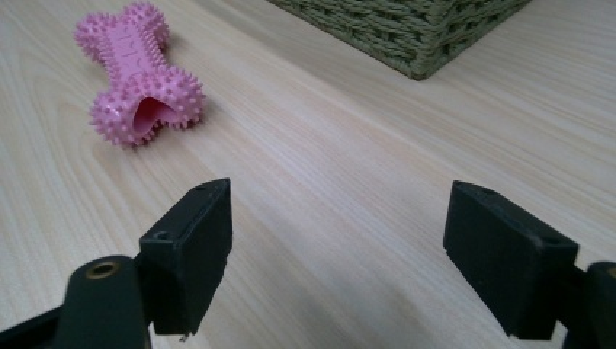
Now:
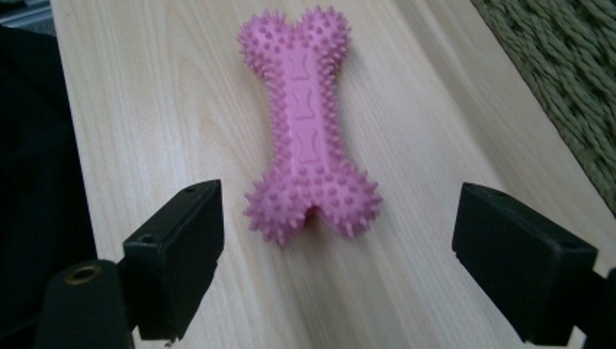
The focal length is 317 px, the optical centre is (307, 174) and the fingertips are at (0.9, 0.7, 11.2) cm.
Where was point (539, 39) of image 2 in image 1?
out of view
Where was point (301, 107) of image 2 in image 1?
[126, 49]
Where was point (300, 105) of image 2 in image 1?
[124, 49]
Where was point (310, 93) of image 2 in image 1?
[132, 42]
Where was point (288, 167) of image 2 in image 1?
[119, 81]
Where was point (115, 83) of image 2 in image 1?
out of view
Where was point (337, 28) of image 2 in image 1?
[149, 10]
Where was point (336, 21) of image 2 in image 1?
[147, 6]
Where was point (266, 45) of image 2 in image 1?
[94, 29]
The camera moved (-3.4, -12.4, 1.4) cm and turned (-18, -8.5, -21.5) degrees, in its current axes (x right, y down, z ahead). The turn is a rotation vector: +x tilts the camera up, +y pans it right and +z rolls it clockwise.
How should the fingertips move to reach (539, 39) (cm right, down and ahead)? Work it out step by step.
Match in image 1: out of view, so can't triangulate
Depth ≈ 15.8 cm
Right of the camera ≈ 11.7 cm
Down from the camera ≈ -6.8 cm
From the fingertips = (right, down, depth) - fingertips = (11.7, -6.8, 15.8) - (0.9, 0.7, 11.2) = (10.8, -7.5, 4.6) cm
Between the fingers? no
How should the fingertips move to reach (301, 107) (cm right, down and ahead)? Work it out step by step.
Match in image 1: (126, 49)
Lens distortion: small
Corrected for the turn = (126, 49) rotated by (18, 8.5, 21.5) degrees = (236, -136)
Disparity in y = -136 - 107 = -243 px
Pixels from centre = -136 - 174 = -310 px
Depth = (focal length * move down - pixels from centre * move ahead) / disparity = (317 * (-12.4) - (-310) * 1.4) / (-243) = (-3930.8 - (-434)) / (-243) = -3496.8 / (-243) = 14.4 cm
Right of the camera = (x - centre x) * depth / focal length = (301 - 307) * 14.4 / 317 = -0.3 cm
Down from the camera = (y - centre y) * depth / focal length = (107 - 174) * 14.4 / 317 = -3.0 cm
From the fingertips = (right, down, depth) - fingertips = (-0.3, -3.0, 14.4) - (0.9, 0.7, 11.2) = (-1.2, -3.7, 3.2) cm
Between the fingers? no
